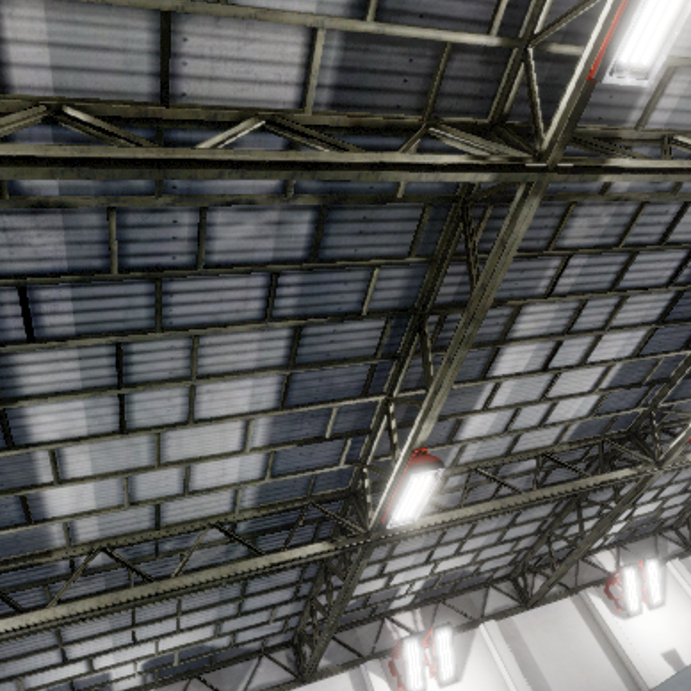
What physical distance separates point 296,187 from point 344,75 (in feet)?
4.31

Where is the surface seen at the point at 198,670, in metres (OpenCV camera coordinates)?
(-3.96, 8.59, 15.63)

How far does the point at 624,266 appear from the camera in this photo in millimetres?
9716

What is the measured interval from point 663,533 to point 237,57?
77.7 ft

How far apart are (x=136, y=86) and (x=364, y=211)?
118 inches

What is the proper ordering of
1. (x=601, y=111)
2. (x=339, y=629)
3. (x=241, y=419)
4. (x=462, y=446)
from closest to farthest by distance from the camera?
1. (x=601, y=111)
2. (x=241, y=419)
3. (x=462, y=446)
4. (x=339, y=629)

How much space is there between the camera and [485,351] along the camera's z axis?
1006 cm

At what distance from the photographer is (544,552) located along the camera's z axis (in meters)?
19.5

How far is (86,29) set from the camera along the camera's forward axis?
452 centimetres

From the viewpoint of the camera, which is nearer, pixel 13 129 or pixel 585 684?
pixel 13 129

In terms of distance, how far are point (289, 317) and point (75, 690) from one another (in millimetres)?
11939

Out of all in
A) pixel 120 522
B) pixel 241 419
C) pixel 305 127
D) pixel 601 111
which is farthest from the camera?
pixel 120 522

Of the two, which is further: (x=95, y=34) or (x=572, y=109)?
(x=572, y=109)

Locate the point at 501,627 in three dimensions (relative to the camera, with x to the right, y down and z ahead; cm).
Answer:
(472, 858, 1839)

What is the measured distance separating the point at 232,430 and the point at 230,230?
12.3ft

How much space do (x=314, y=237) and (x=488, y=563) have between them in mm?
14653

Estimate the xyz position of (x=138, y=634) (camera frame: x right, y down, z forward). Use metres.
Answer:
(-4.67, 6.41, 12.98)

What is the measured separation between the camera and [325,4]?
200 inches

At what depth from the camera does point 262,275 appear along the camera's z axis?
23.2 ft

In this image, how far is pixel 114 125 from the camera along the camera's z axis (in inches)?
196

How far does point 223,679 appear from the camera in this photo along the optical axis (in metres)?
15.7

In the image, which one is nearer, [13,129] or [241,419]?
[13,129]

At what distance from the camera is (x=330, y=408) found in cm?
958
